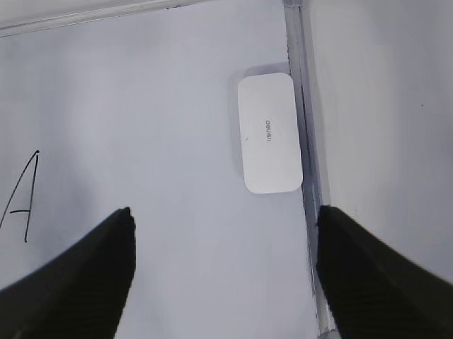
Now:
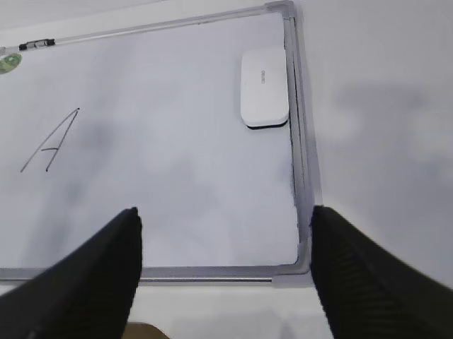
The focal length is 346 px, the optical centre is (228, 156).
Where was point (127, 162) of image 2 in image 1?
hidden
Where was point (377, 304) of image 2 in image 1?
on the gripper
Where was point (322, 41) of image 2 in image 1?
[337, 52]
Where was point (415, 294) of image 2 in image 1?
on the gripper
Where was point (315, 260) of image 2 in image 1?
on the gripper
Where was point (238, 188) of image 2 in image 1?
[248, 269]
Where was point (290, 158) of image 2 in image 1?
[304, 233]
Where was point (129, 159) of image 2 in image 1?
hidden
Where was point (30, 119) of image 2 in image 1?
out of view
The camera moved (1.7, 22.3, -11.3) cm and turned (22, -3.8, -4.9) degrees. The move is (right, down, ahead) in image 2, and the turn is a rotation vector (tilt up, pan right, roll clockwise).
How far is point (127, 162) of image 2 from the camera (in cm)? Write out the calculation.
Same point in image 1: hidden, so can't triangulate
Estimated depth ≈ 47.4 cm
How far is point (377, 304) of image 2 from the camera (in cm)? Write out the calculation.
Same point in image 1: it moves with the camera, so can't triangulate
Estimated depth ≈ 7.5 cm
